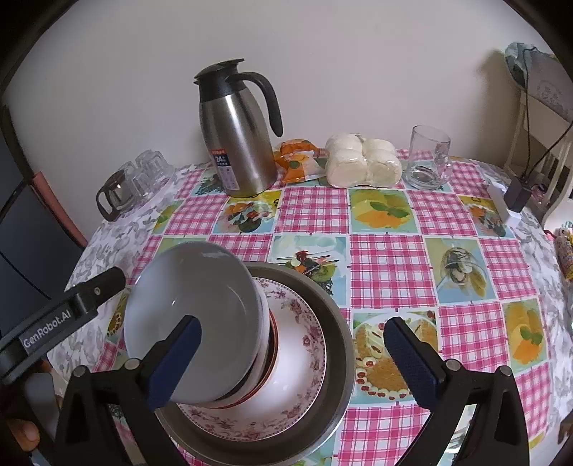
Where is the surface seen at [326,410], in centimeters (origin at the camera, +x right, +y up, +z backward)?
(3.1, -13.6, -15.3)

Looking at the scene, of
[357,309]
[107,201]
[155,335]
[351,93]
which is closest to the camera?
[155,335]

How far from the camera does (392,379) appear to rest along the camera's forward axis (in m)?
0.204

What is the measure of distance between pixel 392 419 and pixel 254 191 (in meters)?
0.448

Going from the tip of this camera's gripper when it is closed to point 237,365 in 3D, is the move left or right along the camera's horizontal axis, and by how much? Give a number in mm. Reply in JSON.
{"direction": "left", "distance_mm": 34}

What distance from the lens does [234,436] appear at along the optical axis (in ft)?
0.478

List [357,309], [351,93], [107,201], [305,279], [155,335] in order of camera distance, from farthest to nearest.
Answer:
[107,201] > [351,93] > [357,309] > [305,279] > [155,335]

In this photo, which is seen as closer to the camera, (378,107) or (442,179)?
(442,179)

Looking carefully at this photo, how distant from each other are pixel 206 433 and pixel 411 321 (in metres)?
0.274

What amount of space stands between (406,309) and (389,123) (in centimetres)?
46.3

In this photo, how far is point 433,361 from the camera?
0.064 meters

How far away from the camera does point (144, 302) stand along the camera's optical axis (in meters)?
0.146

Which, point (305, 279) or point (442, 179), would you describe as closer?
point (305, 279)

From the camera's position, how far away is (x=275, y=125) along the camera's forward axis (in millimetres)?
330

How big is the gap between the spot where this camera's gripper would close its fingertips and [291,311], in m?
0.107

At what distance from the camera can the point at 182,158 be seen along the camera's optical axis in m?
0.601

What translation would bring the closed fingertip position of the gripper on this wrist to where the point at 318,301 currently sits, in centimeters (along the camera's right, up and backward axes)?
(2.7, -1.2, -8.7)

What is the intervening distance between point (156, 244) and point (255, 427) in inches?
15.55

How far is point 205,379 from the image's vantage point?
0.390ft

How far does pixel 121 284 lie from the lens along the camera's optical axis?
0.130 m

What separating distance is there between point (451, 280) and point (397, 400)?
0.185 m

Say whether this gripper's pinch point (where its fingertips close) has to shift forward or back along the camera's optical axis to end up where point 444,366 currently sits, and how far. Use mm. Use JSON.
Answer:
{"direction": "back", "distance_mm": 69}

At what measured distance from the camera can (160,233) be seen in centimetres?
42.0

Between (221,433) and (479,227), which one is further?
(479,227)

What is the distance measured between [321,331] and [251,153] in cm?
33.2

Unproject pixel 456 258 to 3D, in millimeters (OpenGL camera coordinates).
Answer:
(263, -8, -277)

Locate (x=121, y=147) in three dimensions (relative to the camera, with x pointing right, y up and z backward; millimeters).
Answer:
(-614, 385, -557)
